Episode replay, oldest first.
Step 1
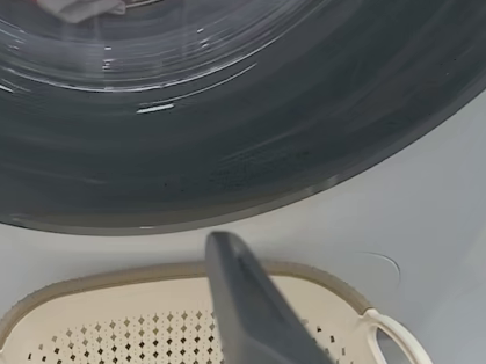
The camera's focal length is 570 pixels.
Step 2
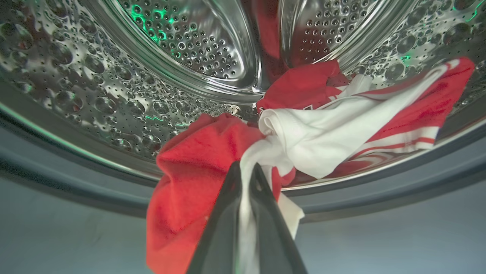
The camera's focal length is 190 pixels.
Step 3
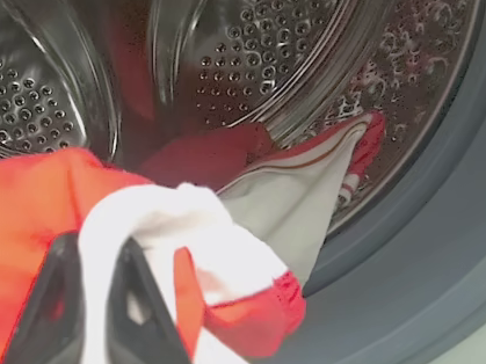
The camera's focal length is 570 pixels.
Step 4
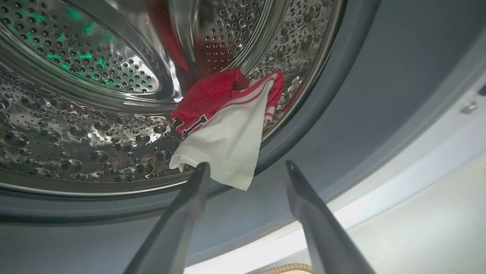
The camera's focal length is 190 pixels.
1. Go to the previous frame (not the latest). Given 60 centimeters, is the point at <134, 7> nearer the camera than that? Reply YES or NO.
YES
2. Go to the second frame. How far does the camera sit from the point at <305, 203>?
about 15.1 centimeters
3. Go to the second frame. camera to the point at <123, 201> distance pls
about 12.8 centimeters
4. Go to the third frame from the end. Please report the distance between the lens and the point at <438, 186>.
about 10.8 centimeters
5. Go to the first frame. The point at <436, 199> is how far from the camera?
about 45.0 centimeters
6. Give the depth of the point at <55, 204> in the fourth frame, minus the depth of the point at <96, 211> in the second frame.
4.3 centimeters
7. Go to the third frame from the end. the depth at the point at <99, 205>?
about 11.6 centimeters
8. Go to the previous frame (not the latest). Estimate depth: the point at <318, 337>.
about 25.8 centimeters
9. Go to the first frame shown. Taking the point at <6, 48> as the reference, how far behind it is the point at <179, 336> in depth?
about 15.7 centimeters
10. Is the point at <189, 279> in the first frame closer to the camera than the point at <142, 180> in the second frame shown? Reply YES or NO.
NO
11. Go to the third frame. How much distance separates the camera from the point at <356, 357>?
about 24.3 centimeters
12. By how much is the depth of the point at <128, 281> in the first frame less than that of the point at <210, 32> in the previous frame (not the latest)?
6.4 centimeters
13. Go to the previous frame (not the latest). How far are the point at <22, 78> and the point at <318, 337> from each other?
about 35.2 centimeters
